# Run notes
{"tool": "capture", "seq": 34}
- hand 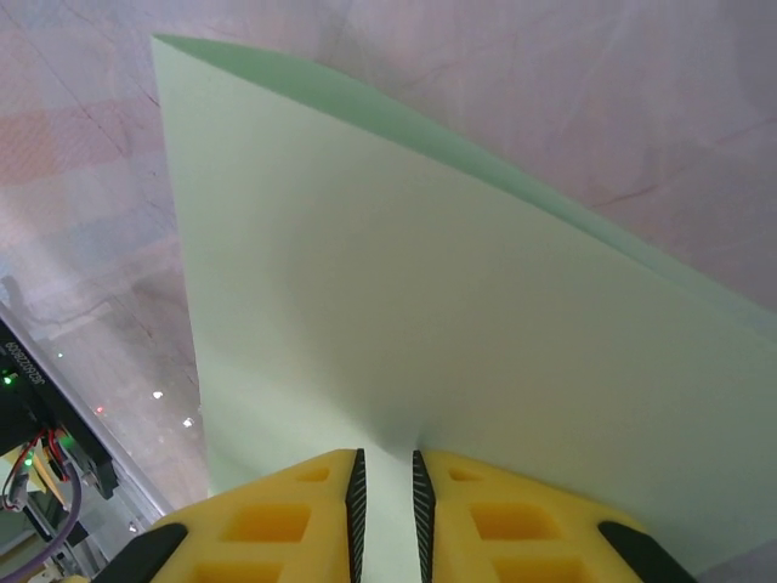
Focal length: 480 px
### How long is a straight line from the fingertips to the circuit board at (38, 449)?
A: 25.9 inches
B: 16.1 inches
B: 16.1 inches

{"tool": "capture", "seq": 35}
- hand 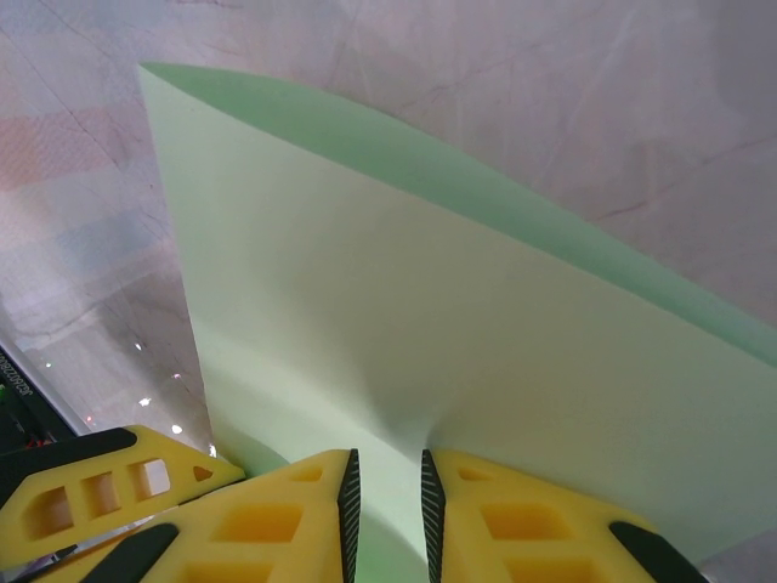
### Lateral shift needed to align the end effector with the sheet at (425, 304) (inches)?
right: 0.2 inches

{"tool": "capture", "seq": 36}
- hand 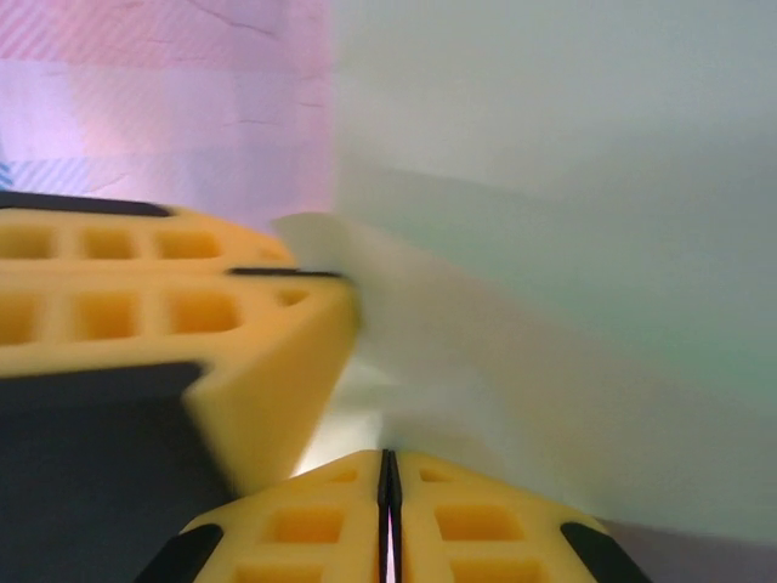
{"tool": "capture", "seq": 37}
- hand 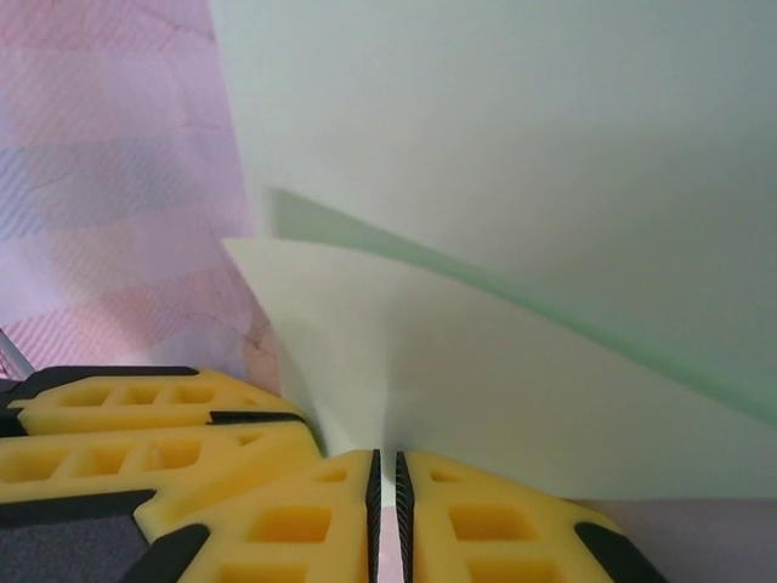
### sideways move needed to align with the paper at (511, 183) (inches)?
right: 0.6 inches

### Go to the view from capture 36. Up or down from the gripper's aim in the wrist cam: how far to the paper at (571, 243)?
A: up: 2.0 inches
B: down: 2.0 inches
A: up: 2.0 inches

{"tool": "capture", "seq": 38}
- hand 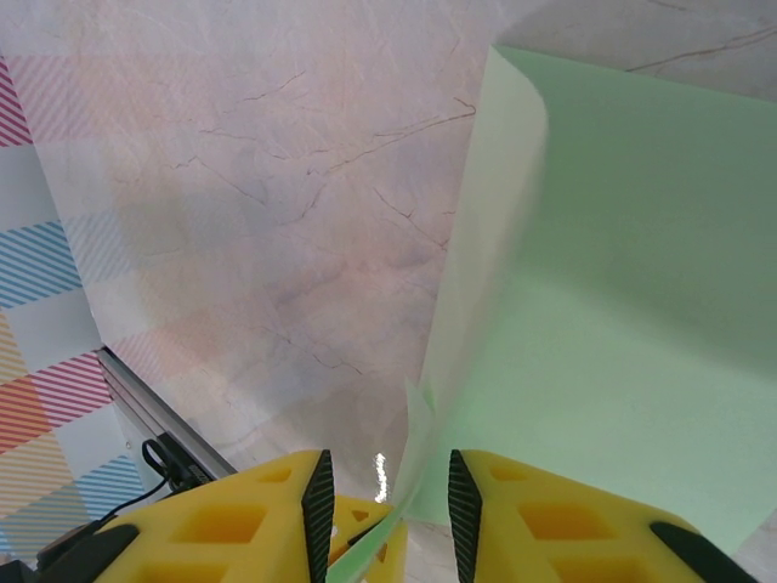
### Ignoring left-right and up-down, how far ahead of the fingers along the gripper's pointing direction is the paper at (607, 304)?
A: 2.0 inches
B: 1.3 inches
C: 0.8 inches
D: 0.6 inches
B: 1.3 inches

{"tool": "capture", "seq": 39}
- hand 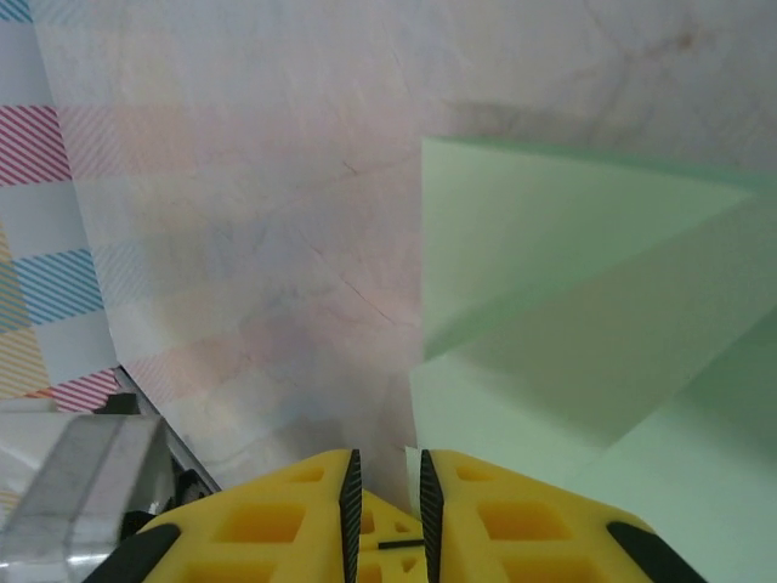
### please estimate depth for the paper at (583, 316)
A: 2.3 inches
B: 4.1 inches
B: 4.1 inches

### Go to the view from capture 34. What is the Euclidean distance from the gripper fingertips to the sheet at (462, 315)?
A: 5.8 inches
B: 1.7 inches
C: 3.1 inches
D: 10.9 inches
B: 1.7 inches

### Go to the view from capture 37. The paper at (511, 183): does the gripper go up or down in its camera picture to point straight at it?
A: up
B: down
A: up

